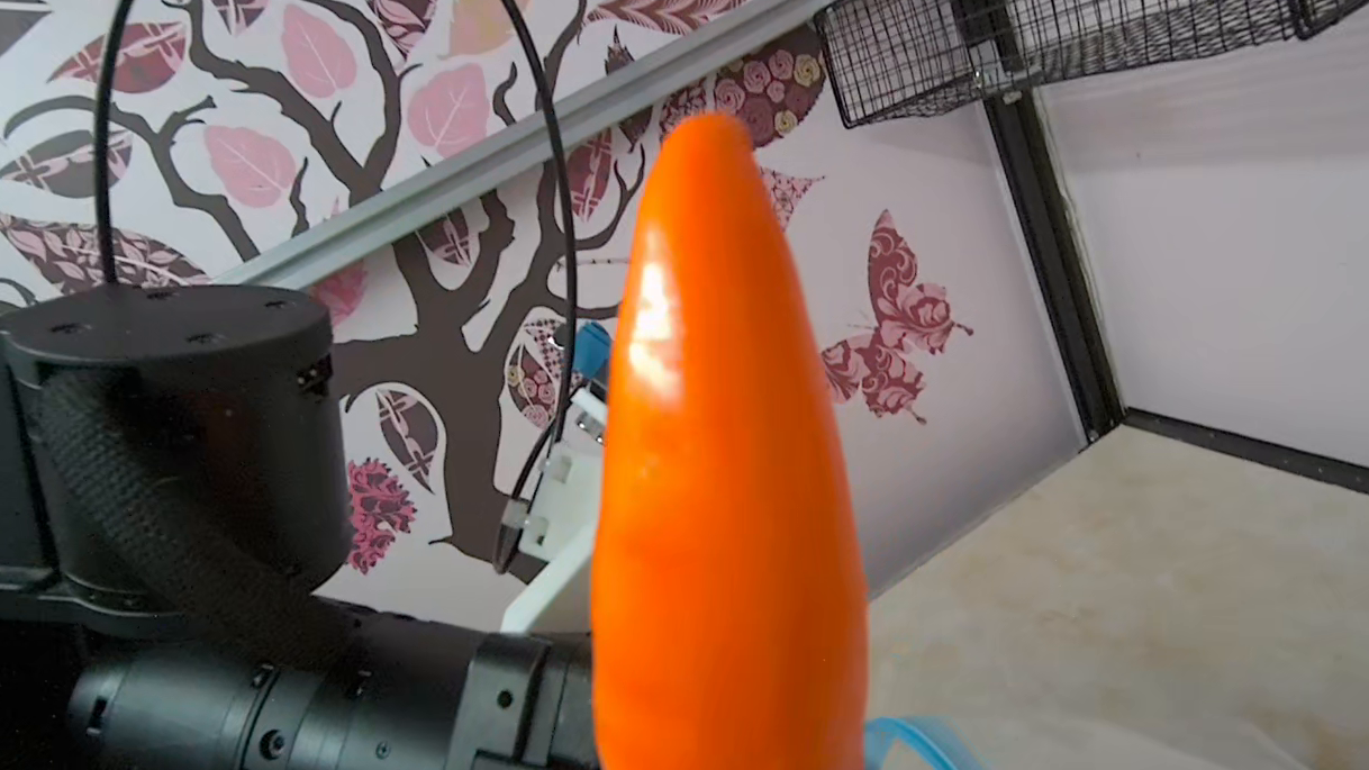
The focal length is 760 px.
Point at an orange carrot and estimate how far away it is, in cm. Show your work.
Location: (730, 592)
Opposite edges: (592, 605), (866, 605)
Size in the image = 866 - 592 = 274 px
True size ~ 2.6 cm
Distance = focal length * true size / size in the image = 760 * 2.6 / 274 = 7.2 cm
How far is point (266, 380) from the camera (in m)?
0.16
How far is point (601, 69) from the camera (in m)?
0.58
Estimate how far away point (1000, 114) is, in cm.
67.6
